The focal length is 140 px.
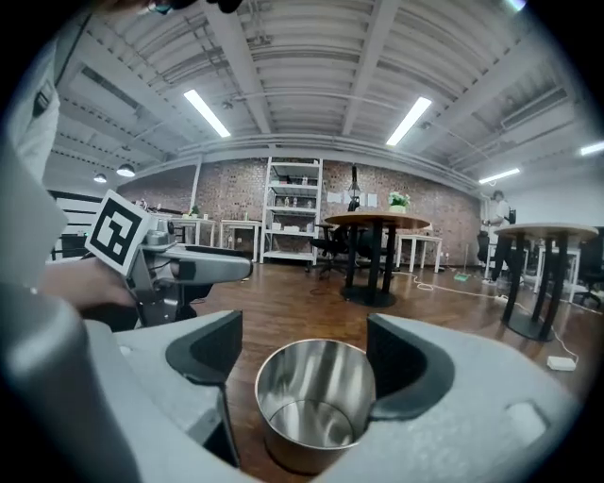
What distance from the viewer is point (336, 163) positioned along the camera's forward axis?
9.791 ft

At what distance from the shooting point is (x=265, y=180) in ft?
10.00

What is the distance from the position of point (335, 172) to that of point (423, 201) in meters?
2.42

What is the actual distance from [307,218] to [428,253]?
3265mm

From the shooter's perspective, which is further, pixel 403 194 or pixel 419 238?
pixel 403 194

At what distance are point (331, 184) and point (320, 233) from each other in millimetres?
1129

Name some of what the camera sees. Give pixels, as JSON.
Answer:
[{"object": "shelving rack", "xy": [293, 212]}]

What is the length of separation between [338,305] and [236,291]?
916 mm

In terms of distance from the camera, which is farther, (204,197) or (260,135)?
(204,197)

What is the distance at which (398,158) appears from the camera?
104.46 inches

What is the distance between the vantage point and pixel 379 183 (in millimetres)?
2979

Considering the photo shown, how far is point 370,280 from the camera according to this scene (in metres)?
1.09

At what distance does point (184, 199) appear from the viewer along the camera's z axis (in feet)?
9.92

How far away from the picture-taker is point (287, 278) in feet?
5.74

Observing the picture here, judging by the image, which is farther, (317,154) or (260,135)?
(317,154)

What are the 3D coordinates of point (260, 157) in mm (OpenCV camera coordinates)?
(-1005, -2014, 2977)

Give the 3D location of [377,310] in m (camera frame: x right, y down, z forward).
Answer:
(0.588, 0.541, 0.995)

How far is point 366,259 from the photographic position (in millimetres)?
3060
